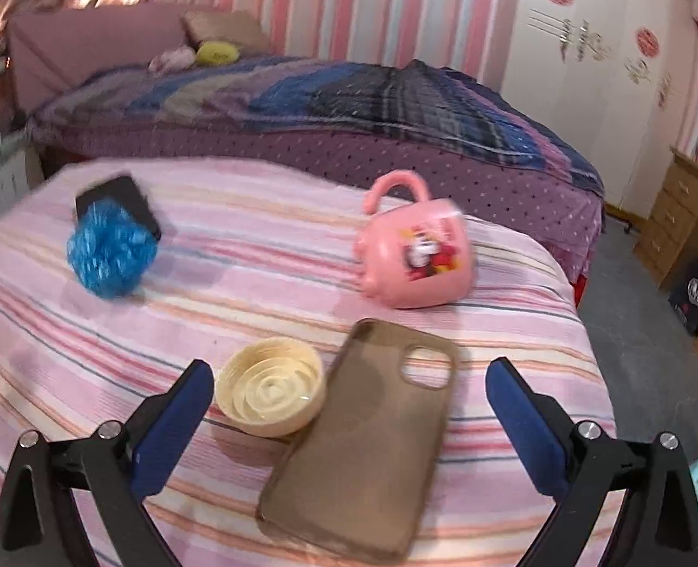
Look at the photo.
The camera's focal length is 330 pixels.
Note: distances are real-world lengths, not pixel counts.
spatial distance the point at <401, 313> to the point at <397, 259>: 0.05 m.
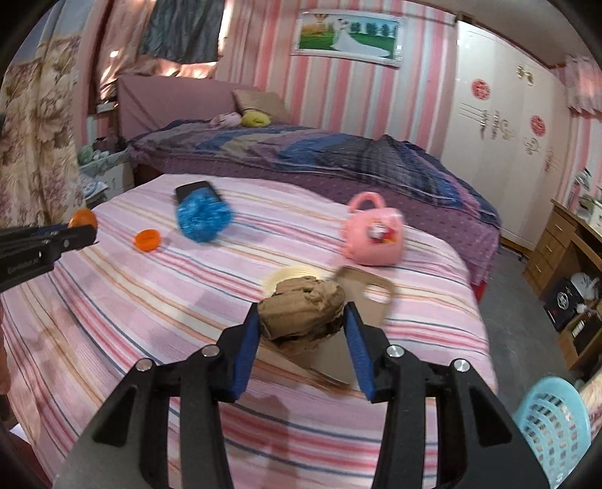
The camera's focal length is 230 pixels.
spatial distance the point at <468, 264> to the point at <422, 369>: 0.94 m.
